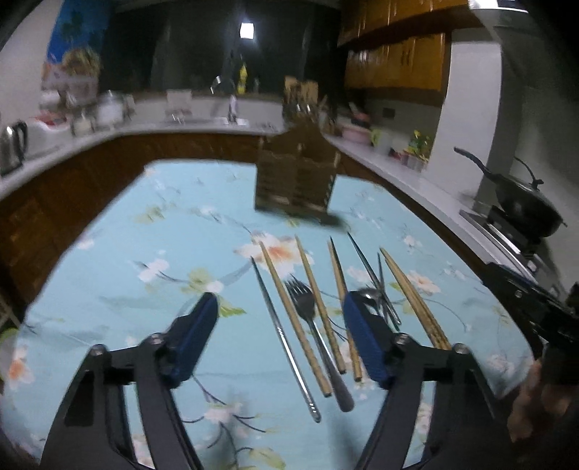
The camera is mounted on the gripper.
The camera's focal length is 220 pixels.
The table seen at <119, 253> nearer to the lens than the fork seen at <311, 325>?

no

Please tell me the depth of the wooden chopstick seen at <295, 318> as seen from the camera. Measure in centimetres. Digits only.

23.1

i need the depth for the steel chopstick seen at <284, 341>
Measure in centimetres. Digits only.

20.6

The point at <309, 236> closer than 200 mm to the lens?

no

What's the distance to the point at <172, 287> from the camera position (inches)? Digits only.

9.3

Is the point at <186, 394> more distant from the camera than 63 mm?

yes

